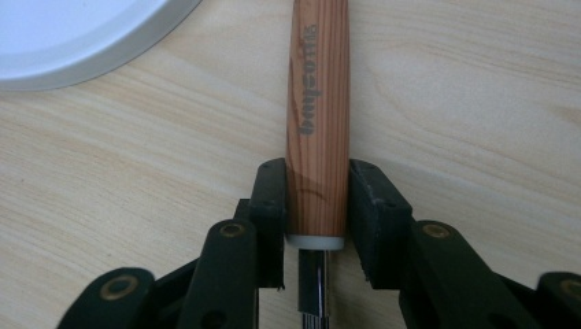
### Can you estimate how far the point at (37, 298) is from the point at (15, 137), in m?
0.073

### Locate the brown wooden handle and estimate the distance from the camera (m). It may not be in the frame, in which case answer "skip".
(317, 103), 0.085 meters

